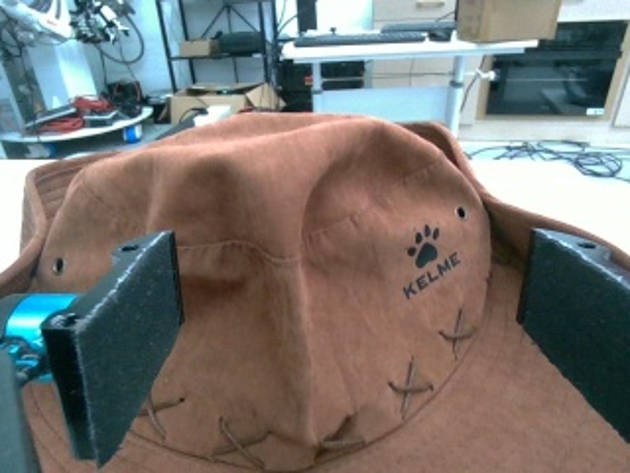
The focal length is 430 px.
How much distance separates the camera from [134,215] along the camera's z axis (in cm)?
15.8

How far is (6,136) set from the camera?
2.543m

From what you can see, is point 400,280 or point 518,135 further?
point 518,135

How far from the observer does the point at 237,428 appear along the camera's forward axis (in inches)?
6.02

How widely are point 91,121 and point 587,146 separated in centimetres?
299.7

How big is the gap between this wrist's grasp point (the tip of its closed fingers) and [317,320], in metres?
0.050

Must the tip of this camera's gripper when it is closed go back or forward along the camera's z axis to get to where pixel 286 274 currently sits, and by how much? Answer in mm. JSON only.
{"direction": "forward", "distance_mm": 27}

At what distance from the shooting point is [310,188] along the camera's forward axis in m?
0.142

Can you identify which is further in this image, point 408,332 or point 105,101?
point 105,101

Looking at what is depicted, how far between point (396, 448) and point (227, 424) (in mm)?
64

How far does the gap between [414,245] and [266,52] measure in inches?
115.43

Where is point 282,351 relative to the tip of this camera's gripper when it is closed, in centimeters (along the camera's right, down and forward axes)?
(-1.7, 3.1, 3.4)

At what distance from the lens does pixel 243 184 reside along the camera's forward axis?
0.135 metres

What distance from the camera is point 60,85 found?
105.19 inches

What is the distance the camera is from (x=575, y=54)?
2297 mm

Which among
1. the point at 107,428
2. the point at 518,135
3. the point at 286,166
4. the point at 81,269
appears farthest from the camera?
the point at 518,135

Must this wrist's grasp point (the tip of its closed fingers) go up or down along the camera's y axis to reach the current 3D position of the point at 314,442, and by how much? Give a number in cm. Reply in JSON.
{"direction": "down", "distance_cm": 6.2}

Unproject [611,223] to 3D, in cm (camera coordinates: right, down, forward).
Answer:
(23.2, -1.0, 33.8)

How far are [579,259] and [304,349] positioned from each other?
0.291ft

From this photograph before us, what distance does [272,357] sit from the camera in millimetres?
150

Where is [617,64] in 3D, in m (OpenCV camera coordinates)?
(1.587, -0.905, 2.267)

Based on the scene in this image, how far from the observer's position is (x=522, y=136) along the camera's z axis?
2545 mm

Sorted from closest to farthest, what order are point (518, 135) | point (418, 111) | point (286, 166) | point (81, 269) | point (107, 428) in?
1. point (107, 428)
2. point (286, 166)
3. point (81, 269)
4. point (418, 111)
5. point (518, 135)

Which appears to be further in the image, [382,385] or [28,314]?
[382,385]

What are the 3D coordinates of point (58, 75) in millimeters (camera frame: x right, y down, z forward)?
(-1619, -1013, 2639)

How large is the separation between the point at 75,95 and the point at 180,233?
3.161 m

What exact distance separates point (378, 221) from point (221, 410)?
3.67 inches
